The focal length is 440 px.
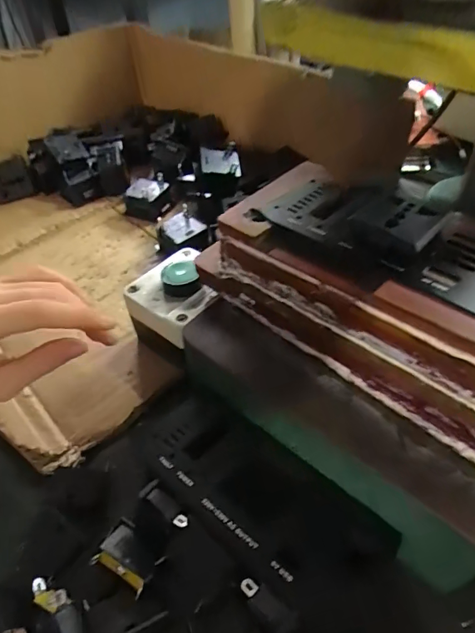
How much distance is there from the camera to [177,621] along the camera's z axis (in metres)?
0.21

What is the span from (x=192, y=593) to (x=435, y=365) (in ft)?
0.53

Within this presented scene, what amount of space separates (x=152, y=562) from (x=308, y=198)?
0.710ft

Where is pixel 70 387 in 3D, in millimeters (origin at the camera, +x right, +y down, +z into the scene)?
(-122, 52, 322)

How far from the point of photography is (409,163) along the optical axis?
1.626 ft

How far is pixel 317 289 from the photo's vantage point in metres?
0.23

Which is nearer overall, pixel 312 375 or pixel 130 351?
pixel 312 375

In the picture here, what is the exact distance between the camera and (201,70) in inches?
23.27

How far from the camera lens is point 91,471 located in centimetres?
27.1

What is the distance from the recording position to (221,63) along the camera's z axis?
1.740 ft

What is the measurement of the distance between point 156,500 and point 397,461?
12.4 cm

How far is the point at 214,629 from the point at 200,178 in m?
0.34

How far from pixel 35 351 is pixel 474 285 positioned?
0.23m

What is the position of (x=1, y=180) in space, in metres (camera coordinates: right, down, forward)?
(-0.257, -0.148, 0.482)

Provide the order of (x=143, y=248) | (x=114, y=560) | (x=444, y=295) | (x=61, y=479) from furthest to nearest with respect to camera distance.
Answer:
(x=143, y=248), (x=61, y=479), (x=114, y=560), (x=444, y=295)

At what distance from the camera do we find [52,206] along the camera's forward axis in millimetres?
468

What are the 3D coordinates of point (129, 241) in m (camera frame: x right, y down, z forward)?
(-0.104, -0.072, 0.428)

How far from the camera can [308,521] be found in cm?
22.5

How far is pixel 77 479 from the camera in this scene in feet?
0.88

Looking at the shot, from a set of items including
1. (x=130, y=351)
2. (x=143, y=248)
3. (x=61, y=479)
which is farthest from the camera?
(x=143, y=248)

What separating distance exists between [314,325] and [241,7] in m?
0.49

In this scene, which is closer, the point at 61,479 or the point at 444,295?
the point at 444,295
